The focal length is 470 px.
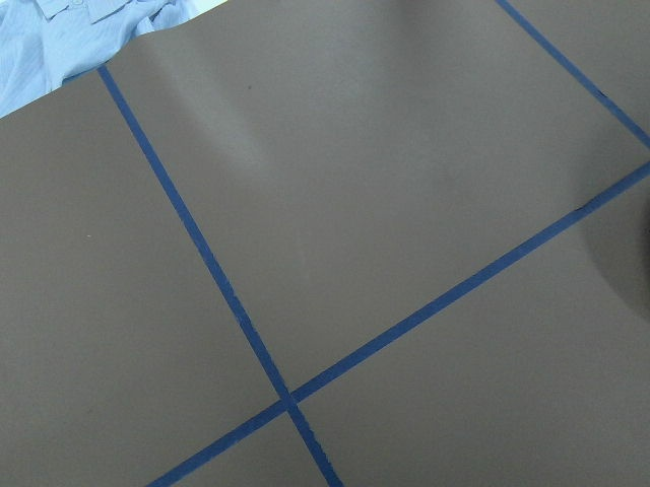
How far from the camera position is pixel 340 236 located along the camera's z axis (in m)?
0.425

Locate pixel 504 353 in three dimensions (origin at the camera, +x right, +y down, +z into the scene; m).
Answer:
(0.146, 0.088, 0.384)

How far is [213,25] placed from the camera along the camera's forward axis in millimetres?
510

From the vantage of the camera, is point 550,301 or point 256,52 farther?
point 256,52

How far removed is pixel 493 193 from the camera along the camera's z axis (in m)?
0.430

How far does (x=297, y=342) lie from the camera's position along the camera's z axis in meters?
0.397

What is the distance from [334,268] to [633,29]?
39.3 centimetres

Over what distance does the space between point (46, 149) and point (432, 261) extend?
39.3 centimetres

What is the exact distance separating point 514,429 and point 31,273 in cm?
43.6

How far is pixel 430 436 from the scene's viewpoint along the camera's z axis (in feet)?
1.206

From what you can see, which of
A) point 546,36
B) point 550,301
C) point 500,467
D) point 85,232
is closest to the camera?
point 500,467

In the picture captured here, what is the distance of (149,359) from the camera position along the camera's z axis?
0.399 metres

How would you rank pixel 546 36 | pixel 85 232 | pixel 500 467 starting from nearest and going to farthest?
1. pixel 500 467
2. pixel 85 232
3. pixel 546 36

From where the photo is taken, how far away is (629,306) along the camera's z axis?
0.390 metres

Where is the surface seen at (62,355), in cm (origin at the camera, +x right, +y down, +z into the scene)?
(-22.5, 9.5, 40.4)

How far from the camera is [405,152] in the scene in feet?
1.470

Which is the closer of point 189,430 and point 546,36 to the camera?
point 189,430

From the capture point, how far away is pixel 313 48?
19.39 inches

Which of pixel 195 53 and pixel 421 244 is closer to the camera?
pixel 421 244

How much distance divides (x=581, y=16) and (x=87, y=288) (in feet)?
1.819

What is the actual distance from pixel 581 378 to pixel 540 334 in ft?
0.146

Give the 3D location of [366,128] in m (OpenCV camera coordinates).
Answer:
(0.040, -0.114, 0.459)

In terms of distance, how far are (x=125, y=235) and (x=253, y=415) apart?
202 millimetres
